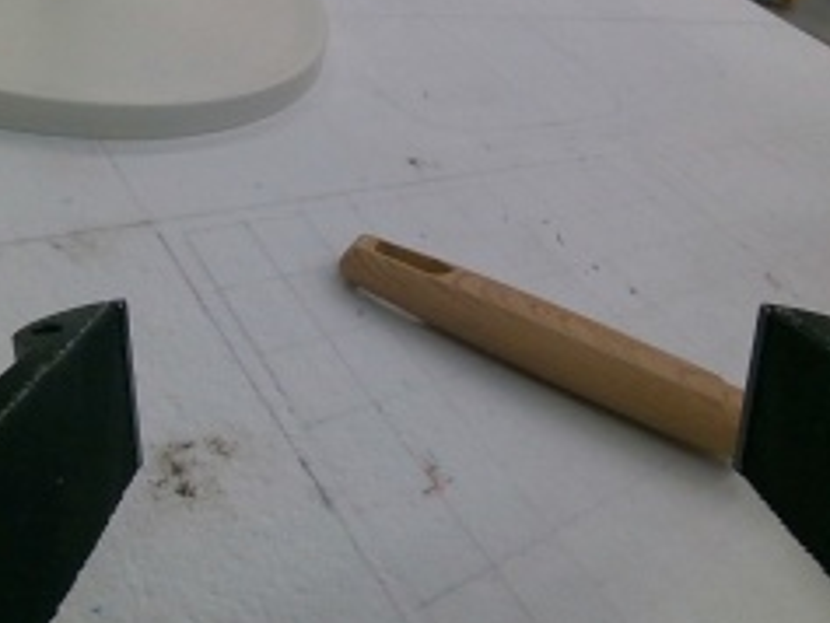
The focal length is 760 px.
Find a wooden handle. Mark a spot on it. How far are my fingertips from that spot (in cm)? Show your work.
Where the fingertips would meet: at (429, 358), depth ≈ 11.4 cm
Wooden handle: at (530, 334), depth ≈ 20.9 cm
Ahead = object depth - fingertip depth = 20.9 - 11.4 = 9.5 cm
Right of the fingertips ≈ 3.6 cm
Down from the fingertips ≈ 0.0 cm
Distance = sqrt(ahead^2 + right^2 + down^2) = sqrt(9.5^2 + 3.6^2 + 0.0^2) = 10.2 cm
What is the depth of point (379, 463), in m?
0.179
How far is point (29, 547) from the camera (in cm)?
7.1
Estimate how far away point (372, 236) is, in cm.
24.6
